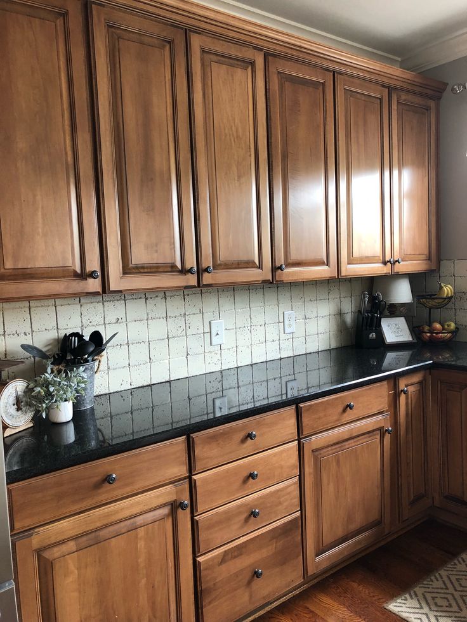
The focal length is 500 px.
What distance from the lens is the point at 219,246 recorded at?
2064 mm

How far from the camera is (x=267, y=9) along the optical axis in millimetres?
2492

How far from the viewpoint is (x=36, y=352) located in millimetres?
1839

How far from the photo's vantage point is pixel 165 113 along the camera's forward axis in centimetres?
190

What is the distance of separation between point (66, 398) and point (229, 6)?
6.51ft

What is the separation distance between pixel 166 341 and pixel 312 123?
1.22 m

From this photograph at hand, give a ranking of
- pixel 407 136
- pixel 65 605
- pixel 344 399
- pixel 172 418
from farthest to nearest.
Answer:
pixel 407 136 → pixel 344 399 → pixel 172 418 → pixel 65 605

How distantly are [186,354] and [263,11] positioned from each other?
175 cm

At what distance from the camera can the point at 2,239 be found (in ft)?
5.16

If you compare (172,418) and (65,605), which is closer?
(65,605)

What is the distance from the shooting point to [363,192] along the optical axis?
8.59 feet

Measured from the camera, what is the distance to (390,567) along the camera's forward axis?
2.34 meters

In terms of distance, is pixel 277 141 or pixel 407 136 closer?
pixel 277 141

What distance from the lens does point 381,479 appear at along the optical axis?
237 centimetres

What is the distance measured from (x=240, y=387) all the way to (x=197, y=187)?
2.80 ft

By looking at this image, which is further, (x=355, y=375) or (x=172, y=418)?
(x=355, y=375)

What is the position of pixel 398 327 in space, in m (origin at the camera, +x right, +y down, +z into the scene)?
(0.98, 0.10, 2.99)

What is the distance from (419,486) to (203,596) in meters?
1.34

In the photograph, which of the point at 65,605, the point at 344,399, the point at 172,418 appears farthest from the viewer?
the point at 344,399

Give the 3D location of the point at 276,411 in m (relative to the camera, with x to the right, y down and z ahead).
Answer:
(0.17, 0.39, 1.95)

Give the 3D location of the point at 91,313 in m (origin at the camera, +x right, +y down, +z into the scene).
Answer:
(-0.59, 0.01, 2.08)

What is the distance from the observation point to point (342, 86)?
2.47 metres

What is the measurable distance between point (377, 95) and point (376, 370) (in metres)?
1.44
